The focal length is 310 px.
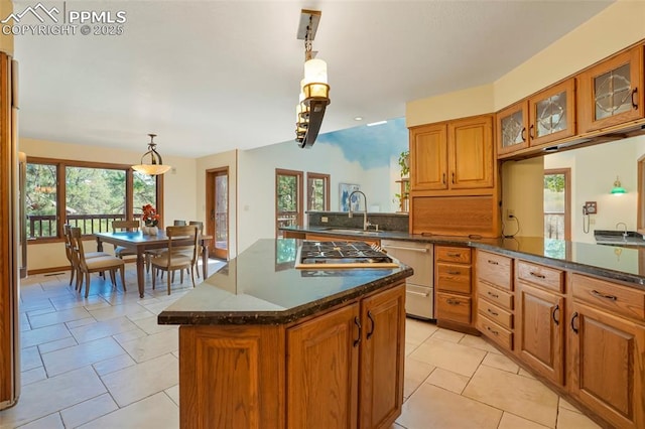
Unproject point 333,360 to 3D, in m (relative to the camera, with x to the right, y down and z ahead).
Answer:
(0.04, 0.54, 1.16)

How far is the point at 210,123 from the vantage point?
432 cm

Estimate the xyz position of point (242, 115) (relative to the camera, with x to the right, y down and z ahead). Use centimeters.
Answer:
(-102, -126, 395)

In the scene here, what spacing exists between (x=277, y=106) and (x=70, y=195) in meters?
4.53

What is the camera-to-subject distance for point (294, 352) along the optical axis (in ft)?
3.31

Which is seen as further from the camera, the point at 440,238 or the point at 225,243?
the point at 225,243

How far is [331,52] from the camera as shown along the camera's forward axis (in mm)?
2367

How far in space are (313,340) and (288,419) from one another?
0.25 meters

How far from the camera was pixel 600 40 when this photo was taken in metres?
1.92

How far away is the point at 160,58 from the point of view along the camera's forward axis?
2.45m

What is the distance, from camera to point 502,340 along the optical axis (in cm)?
241

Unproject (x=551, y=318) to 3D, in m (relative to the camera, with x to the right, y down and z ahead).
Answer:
(1.41, 0.64, 1.92)

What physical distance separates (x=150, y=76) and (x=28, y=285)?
3.97 meters

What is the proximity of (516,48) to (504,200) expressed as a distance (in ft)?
4.51

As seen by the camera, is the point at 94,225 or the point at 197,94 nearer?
the point at 197,94

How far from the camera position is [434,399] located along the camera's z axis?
1.92m

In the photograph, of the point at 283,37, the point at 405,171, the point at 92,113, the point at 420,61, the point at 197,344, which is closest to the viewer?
the point at 197,344

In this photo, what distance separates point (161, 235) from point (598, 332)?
194 inches

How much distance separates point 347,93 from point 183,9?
1738mm

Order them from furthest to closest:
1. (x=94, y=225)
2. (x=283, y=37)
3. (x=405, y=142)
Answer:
(x=405, y=142), (x=94, y=225), (x=283, y=37)

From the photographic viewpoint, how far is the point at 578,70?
2.07 meters

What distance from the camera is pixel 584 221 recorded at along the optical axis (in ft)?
17.2
